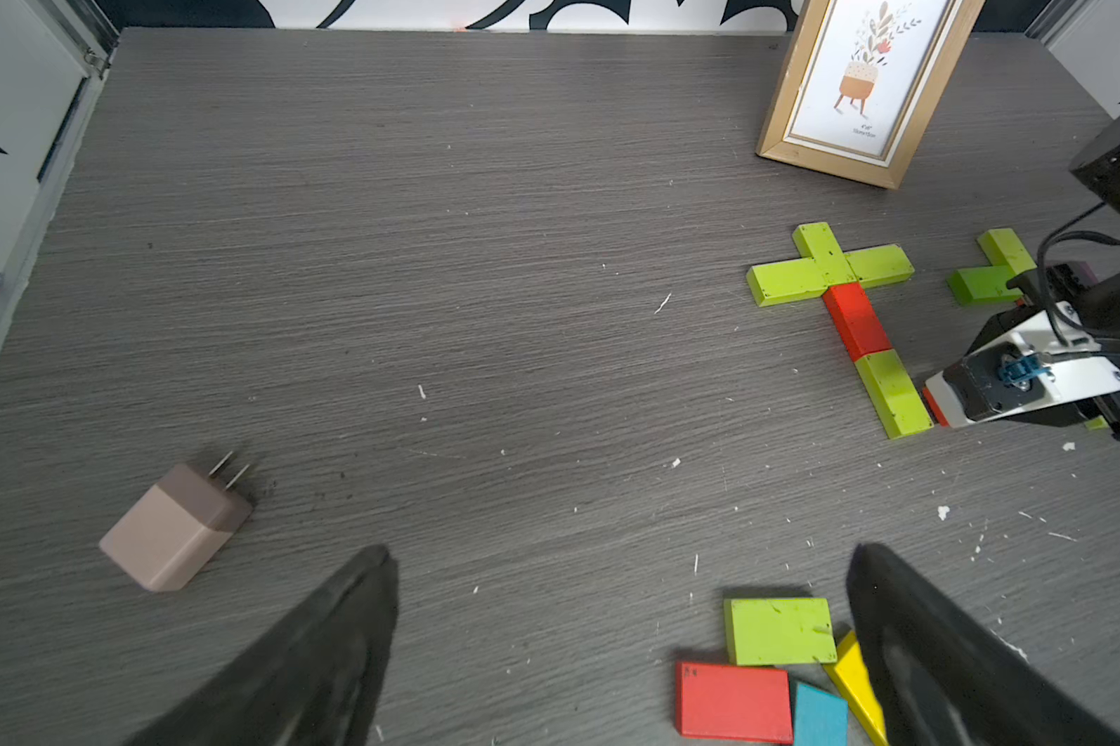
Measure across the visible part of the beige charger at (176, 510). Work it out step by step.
Physical size ≈ 4.6 cm
Edges: (151, 486), (217, 550)
Size in the image = √((217 - 151)² + (550 - 486)²) = 92 px
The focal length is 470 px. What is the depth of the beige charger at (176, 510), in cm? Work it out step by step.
Distance = focal length · physical size / size in the image = 470 · 4.6 / 92 = 23.5 cm
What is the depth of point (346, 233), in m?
0.369
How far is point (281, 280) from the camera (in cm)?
34.3
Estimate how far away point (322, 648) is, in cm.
7.4
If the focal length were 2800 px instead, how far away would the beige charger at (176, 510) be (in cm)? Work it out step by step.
Distance = focal length · physical size / size in the image = 2800 · 4.6 / 92 = 140.0 cm
